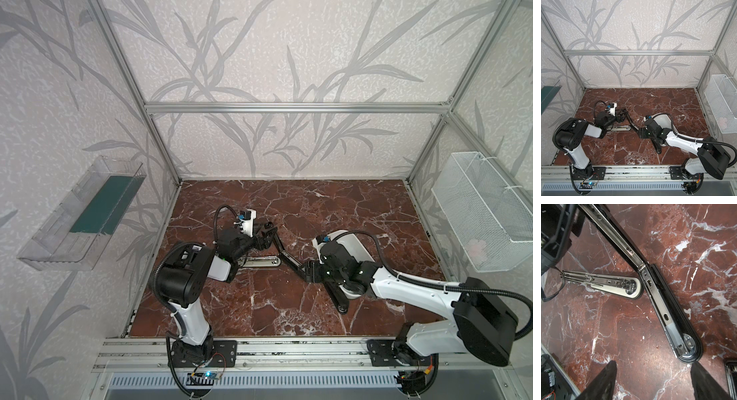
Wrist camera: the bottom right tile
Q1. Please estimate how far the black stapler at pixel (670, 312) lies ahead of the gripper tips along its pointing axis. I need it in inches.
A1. 2.6

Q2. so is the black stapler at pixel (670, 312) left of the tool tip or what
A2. no

